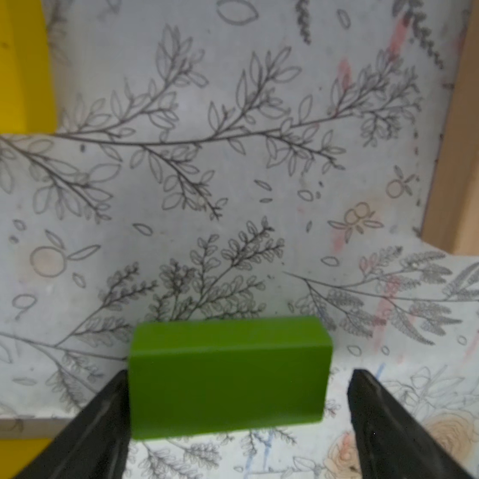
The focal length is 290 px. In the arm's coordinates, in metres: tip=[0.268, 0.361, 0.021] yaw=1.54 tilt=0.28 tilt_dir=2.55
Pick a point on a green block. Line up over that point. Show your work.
Green block: at (217, 374)
Where the gripper would land: (244, 386)
Error right in the picture ≈ -0.009 m
Error up in the picture ≈ 0.011 m
Picture right, in the arm's axes = (cos(yaw), sin(yaw)) = (cos(1.54), sin(1.54)) = (0.031, 1.000)
Picture up, in the arm's axes = (-sin(yaw), cos(yaw)) = (-1.000, 0.031)
Move = error right × picture right + error up × picture up = -0.009 × (0.031, 1.000) + 0.011 × (-1.000, 0.031) = (-0.011, -0.009) m
Target = tip + move = (0.268, 0.361) + (-0.011, -0.009) = (0.257, 0.352) m
Distance to move = √((-0.011)² + (-0.009)²) = 0.014 m
Lined up to begin with (within 0.02 m)? 0.014 < 0.02, so yes
